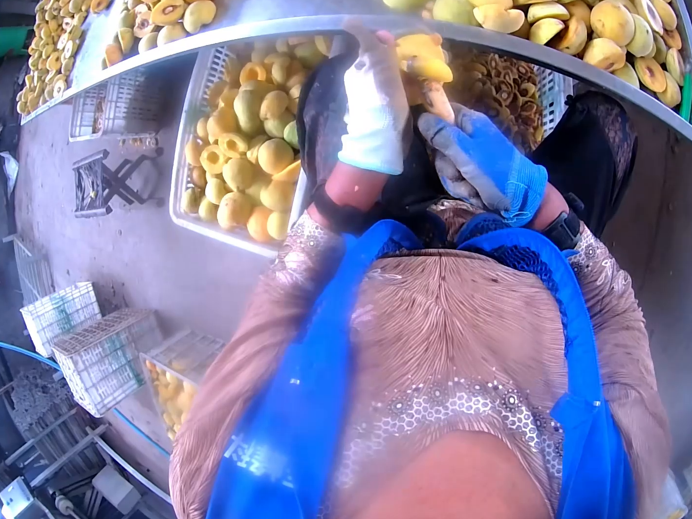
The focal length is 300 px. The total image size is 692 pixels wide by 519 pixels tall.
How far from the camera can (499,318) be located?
194 millimetres

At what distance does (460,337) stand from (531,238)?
0.098 metres

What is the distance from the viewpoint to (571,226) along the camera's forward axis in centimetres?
22.5

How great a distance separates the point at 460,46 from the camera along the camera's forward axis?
0.502 m

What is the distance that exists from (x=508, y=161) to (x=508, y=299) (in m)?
0.118

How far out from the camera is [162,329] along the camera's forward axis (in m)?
1.199

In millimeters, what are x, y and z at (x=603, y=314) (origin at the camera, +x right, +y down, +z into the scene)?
(272, 60, 227)

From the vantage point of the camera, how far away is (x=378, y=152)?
244 millimetres

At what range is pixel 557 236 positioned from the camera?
0.764 feet

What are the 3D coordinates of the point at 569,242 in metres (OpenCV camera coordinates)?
(0.213, -0.016, 0.229)

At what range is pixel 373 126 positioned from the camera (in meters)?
0.234

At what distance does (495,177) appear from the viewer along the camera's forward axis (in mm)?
227

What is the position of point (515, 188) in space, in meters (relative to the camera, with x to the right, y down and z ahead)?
(0.145, -0.061, 0.224)

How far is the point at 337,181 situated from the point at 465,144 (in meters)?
0.122

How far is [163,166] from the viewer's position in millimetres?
927

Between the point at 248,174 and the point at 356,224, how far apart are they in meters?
0.385

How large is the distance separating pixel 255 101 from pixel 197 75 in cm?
21.1
